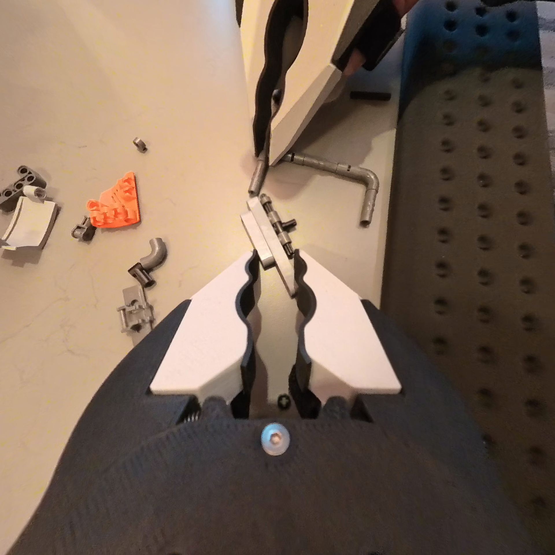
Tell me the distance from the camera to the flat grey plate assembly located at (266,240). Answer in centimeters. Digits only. 15.2
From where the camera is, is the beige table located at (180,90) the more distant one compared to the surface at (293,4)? yes
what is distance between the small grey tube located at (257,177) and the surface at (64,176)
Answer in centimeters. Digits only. 13.6
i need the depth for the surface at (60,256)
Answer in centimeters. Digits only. 15.1
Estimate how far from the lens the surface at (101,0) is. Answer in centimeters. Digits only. 20.1
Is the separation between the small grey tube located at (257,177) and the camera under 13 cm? no
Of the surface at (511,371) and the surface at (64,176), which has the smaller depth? surface at (511,371)
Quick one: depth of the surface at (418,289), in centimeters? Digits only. 13.5
